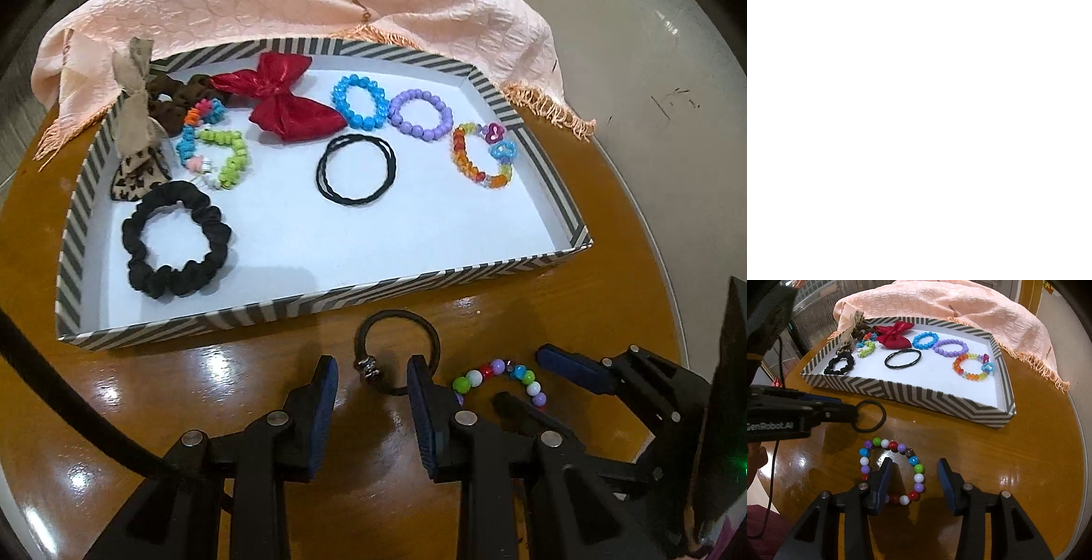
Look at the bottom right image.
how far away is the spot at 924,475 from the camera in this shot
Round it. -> 0.12 metres.
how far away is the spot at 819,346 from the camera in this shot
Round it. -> 0.29 metres.
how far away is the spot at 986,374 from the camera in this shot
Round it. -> 0.17 metres.
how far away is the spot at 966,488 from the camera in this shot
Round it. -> 0.07 metres.
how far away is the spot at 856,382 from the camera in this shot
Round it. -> 0.14 metres.
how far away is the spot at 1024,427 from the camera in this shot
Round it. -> 0.14 metres.
